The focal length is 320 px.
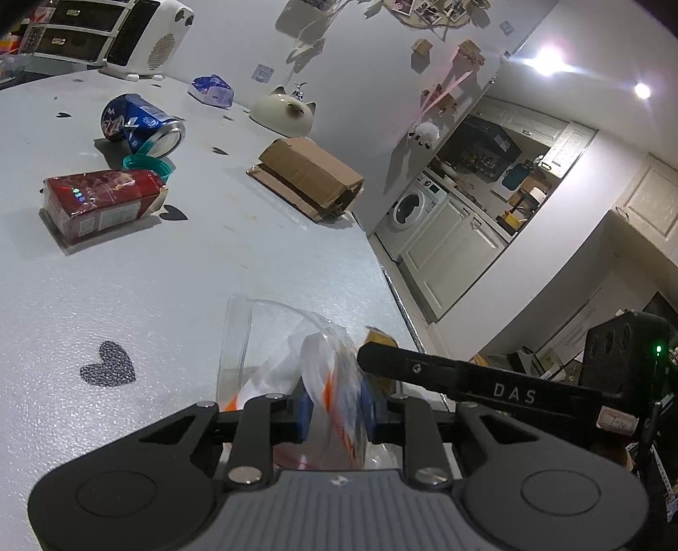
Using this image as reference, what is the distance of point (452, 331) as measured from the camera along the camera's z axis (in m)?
2.090

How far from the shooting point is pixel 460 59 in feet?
2.585

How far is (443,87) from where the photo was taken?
0.864m

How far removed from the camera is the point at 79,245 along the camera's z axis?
149 millimetres

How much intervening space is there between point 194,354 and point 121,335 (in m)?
0.042

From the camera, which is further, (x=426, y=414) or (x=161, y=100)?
(x=161, y=100)

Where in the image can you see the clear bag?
(326,377)

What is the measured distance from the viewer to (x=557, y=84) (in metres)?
1.290

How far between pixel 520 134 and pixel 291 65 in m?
2.220

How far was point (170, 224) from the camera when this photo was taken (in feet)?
0.727

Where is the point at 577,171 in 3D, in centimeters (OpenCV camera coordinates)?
(153.5, -89.0, 145.2)

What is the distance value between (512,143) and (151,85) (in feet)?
9.792

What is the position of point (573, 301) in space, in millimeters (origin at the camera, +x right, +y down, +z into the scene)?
(1531, -52, 1650)

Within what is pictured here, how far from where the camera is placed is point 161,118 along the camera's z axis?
0.230 metres

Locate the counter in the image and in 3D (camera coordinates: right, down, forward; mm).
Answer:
(212, 271), at (-90, -27, 213)

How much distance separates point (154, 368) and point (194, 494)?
10.5cm

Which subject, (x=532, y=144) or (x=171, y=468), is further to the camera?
(x=532, y=144)

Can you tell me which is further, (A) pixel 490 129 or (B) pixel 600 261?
(A) pixel 490 129

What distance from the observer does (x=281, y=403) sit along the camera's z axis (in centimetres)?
10.2
